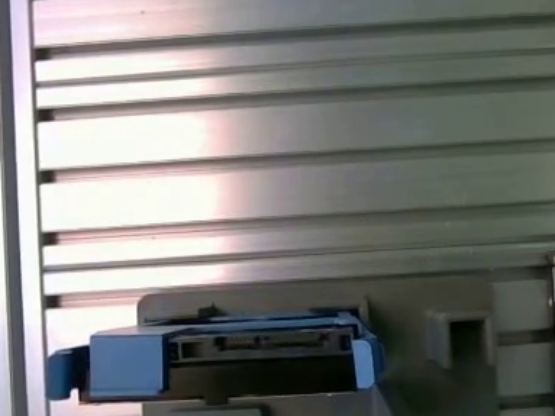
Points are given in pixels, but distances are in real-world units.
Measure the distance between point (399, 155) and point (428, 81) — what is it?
0.165 feet

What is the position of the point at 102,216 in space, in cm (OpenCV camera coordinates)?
(-11.0, 0.6, 37.3)

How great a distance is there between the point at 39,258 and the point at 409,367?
24.2 cm

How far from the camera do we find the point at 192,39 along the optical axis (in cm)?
38.0

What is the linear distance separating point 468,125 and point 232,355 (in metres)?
0.23

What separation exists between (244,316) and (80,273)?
0.11 metres

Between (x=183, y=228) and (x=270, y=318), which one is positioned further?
(x=183, y=228)

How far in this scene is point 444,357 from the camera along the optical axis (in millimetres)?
301

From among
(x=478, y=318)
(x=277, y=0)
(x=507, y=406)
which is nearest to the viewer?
(x=478, y=318)

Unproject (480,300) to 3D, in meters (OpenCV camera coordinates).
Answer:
(0.124, 0.057, 0.340)

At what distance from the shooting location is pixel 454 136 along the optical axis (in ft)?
1.17

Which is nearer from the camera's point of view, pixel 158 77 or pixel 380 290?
pixel 380 290

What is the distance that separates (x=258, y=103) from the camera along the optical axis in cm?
37.2

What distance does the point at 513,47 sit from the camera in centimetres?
36.1

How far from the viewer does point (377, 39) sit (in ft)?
1.21

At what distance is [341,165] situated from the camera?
1.187 feet

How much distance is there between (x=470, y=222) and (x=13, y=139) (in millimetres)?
296

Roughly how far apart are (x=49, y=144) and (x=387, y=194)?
218 millimetres

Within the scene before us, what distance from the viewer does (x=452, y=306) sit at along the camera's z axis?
340mm

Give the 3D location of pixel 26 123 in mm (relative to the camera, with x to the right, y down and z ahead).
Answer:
(-160, -53, 385)

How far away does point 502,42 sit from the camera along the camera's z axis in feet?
1.19

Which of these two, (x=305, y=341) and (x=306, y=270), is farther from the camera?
(x=306, y=270)

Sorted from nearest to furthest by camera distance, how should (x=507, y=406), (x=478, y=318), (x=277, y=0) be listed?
(x=478, y=318)
(x=507, y=406)
(x=277, y=0)
